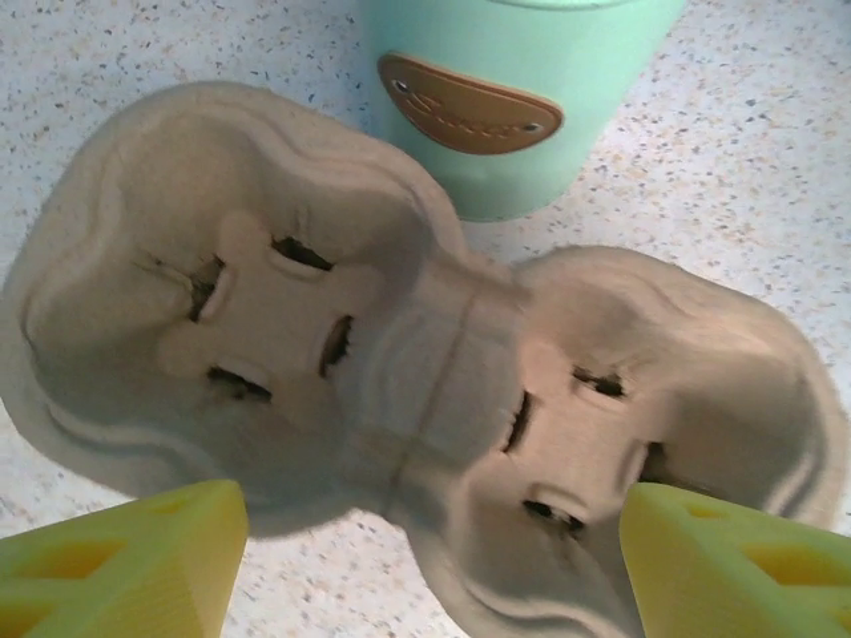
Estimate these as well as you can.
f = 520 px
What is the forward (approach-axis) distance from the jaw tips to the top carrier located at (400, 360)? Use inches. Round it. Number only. 2
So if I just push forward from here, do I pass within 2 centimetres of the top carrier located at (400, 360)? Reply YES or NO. YES
